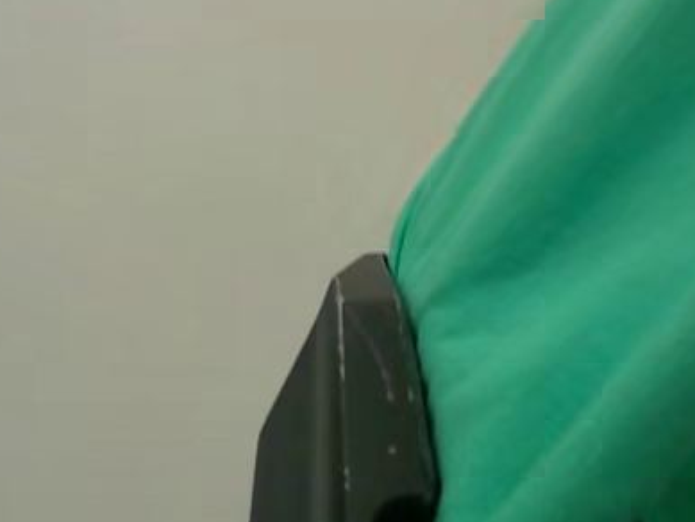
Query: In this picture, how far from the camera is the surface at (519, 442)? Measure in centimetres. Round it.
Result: 6
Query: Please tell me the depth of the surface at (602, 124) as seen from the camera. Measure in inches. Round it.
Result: 3
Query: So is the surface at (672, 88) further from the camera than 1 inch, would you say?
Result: Yep
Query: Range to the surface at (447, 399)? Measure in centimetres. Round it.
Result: 7
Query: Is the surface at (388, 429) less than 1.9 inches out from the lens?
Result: Nope
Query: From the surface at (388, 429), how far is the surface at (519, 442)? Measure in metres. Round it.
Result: 0.01
